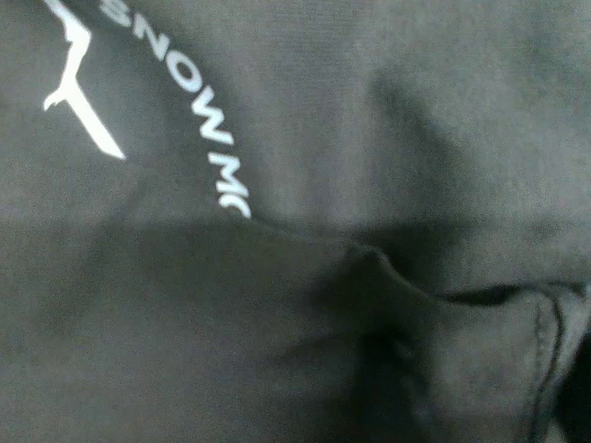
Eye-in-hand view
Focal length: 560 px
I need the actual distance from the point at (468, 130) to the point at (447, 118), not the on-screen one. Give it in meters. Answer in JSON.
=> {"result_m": 0.006}
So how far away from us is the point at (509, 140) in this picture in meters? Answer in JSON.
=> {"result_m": 0.134}
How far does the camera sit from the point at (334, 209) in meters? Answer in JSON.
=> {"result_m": 0.139}
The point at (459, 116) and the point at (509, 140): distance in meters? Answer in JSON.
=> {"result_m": 0.013}
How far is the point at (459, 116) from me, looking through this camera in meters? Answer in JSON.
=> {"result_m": 0.134}
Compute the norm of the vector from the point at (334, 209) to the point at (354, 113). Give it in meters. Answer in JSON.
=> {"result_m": 0.024}
